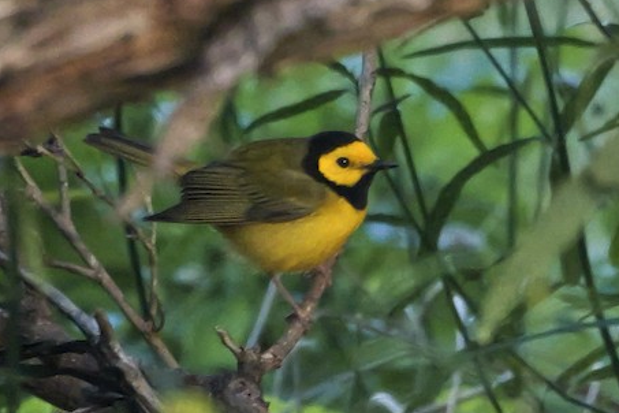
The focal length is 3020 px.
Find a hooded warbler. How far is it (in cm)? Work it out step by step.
Location: (271, 197)
Opposite edges: (86, 141), (365, 203)
Size in the image = sqrt((365 - 86)^2 + (203 - 141)^2) = 286 px
Physical size: about 13.8 cm
Distance from the camera = focal length * physical size / size in the image = 3020 * 13.8 / 286 = 145.7 cm
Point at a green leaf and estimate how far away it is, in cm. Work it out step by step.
Location: (466, 178)
Opposite edges: (428, 222), (533, 137)
Size in the image = sqrt((533 - 428)^2 + (222 - 137)^2) = 135 px
Physical size: about 4.7 cm
Distance from the camera = focal length * physical size / size in the image = 3020 * 4.7 / 135 = 105.1 cm
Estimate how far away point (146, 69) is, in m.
0.84
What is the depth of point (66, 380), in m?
1.04
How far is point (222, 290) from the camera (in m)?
1.62
